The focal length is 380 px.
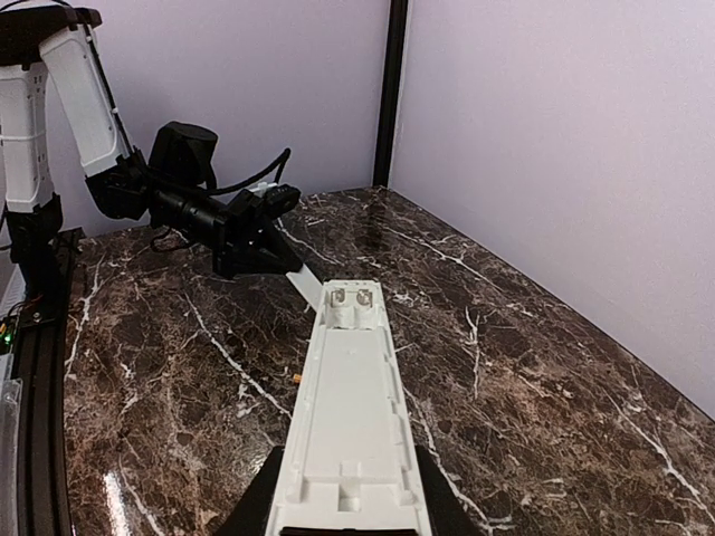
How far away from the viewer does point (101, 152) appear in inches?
14.19

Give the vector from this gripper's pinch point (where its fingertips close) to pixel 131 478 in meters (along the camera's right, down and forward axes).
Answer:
(-0.195, 0.137, 0.178)

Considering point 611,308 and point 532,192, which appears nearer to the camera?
point 611,308

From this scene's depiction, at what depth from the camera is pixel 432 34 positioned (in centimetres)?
71.0

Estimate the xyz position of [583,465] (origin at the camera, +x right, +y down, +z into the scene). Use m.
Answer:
(0.247, 0.205, 0.311)

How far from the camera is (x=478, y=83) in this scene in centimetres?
64.8

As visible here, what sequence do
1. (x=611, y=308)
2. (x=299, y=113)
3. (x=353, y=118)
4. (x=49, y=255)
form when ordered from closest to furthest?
(x=49, y=255)
(x=611, y=308)
(x=299, y=113)
(x=353, y=118)

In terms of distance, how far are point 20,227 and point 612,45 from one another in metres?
0.870

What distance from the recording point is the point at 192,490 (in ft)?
0.903

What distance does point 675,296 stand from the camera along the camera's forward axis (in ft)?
1.350

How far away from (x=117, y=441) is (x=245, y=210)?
0.280 m

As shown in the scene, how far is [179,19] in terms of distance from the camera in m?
0.558

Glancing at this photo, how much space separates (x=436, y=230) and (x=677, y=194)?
452mm

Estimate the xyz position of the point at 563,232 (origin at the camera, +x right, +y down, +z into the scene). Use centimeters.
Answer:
(36.2, -6.0, 57.0)

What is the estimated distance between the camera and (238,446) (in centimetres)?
32.3

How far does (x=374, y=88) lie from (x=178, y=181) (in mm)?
620

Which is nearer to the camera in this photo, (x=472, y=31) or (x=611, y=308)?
(x=611, y=308)

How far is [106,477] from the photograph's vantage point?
0.267 m

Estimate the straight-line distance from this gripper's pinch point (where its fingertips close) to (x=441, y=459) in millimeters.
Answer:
280

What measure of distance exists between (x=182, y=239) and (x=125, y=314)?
0.704ft

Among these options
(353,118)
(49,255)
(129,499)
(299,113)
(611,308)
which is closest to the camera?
(129,499)

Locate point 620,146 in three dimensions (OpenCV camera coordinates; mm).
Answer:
(404, -180, 446)

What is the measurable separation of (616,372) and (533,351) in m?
0.133

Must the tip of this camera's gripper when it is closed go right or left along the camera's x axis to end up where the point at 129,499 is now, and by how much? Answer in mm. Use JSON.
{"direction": "left", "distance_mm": 190}

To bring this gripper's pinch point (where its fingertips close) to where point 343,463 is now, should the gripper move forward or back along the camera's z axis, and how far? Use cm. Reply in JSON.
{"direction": "back", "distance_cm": 2.2}

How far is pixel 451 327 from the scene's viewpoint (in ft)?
1.619

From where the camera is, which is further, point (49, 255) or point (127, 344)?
point (49, 255)
